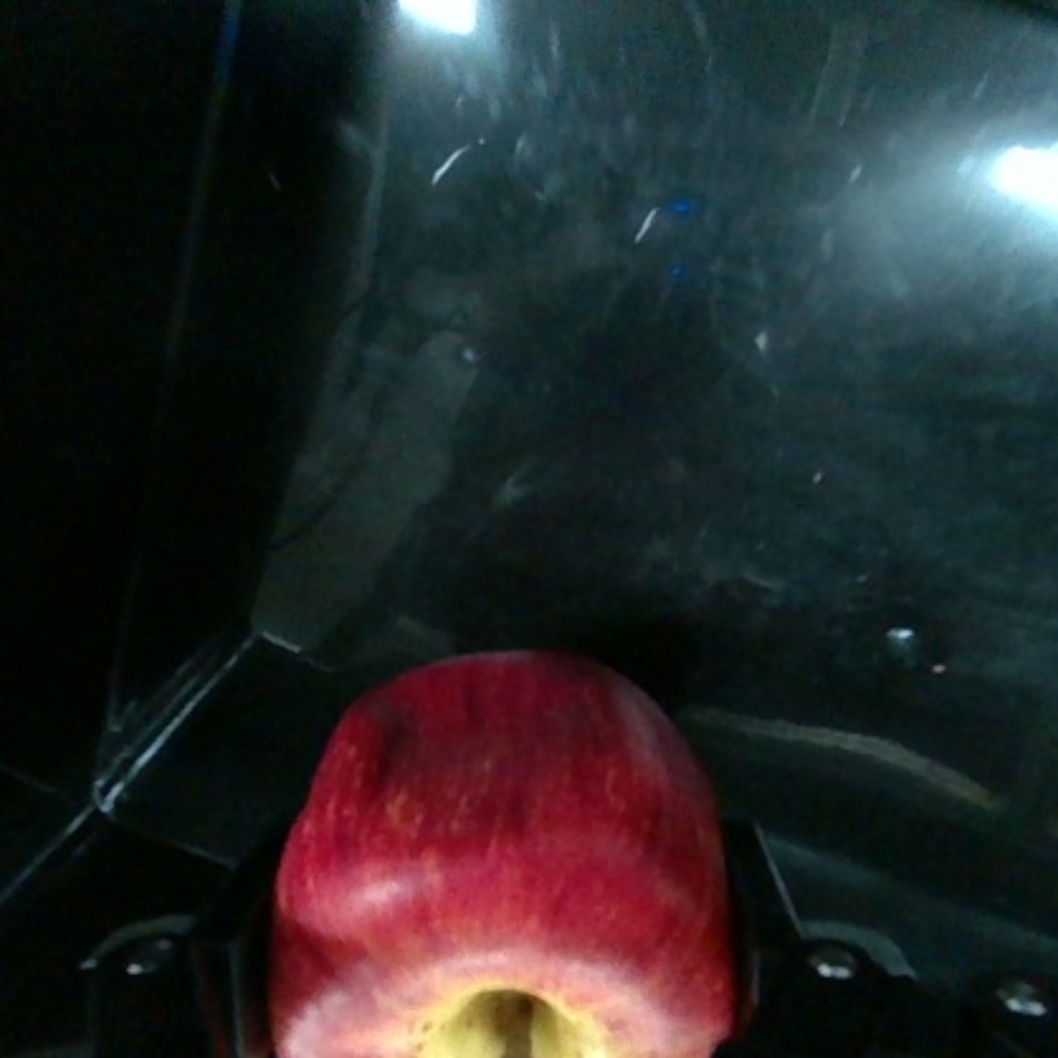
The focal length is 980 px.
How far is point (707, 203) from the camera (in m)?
0.162
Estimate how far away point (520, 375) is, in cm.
17.8
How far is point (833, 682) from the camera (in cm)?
19.0
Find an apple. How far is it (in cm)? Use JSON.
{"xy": [502, 932], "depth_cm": 11.2}
